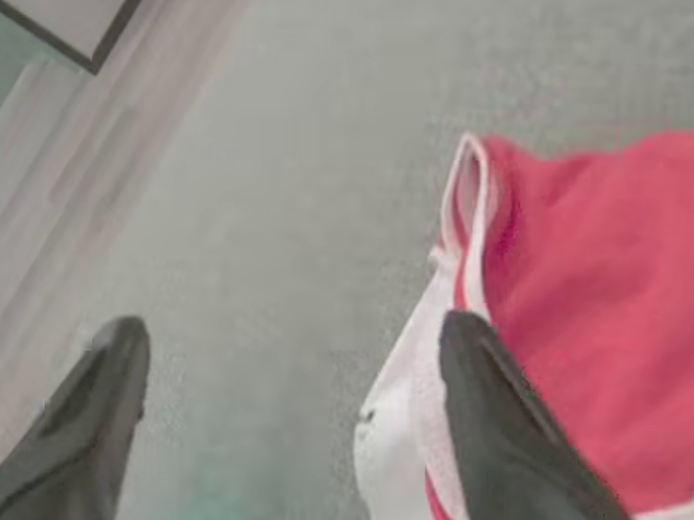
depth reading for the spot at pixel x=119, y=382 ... 0.092 m
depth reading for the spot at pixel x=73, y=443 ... 0.080 m
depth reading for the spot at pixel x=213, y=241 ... 0.398 m
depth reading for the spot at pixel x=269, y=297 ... 0.327 m
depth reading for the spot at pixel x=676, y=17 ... 0.223 m
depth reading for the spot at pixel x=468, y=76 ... 0.287 m
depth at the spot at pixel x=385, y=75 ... 0.336 m
